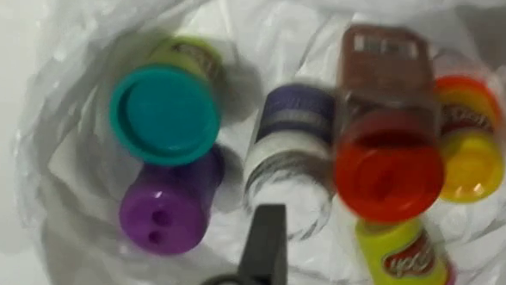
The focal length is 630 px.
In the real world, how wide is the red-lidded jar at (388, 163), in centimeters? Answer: Approximately 4.0 centimeters.
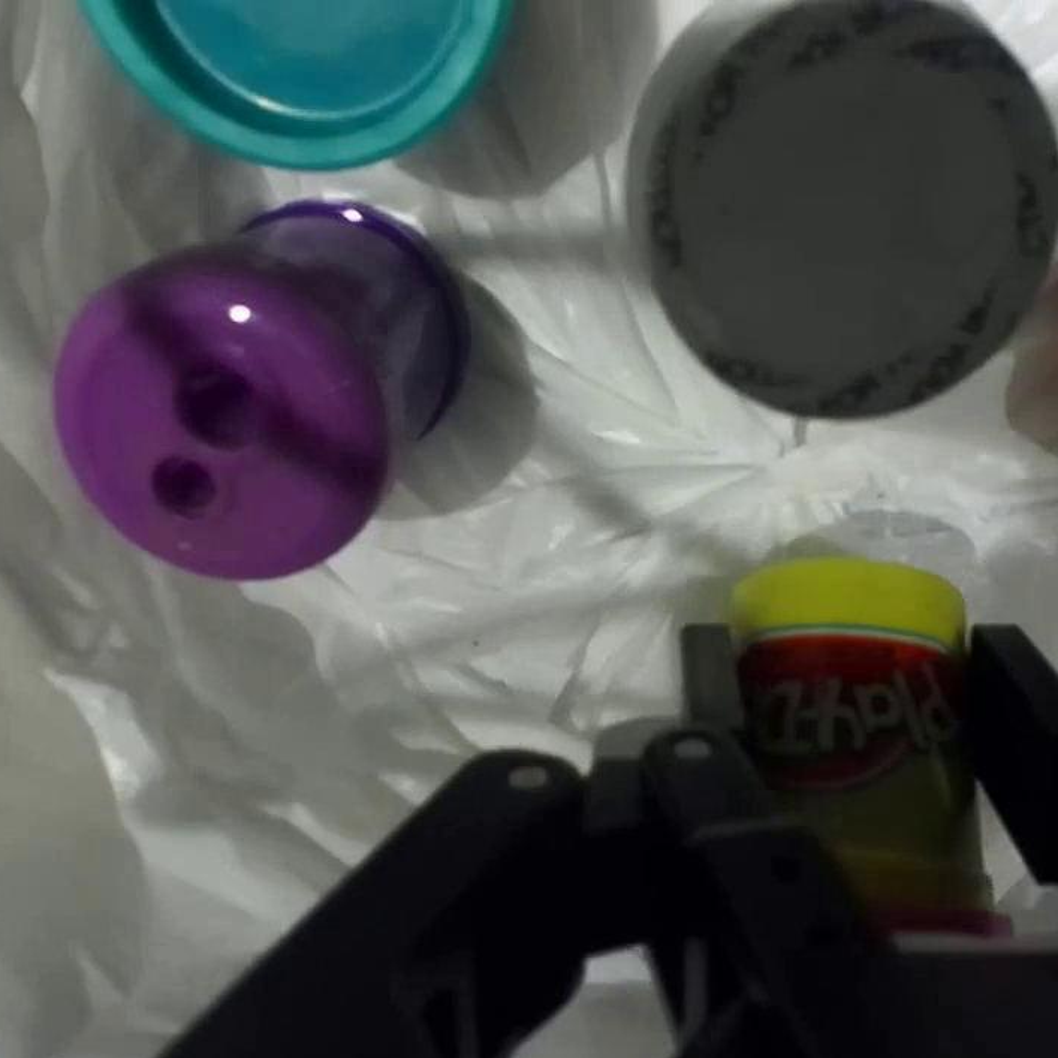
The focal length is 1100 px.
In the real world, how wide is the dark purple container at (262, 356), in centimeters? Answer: Approximately 4.2 centimeters.
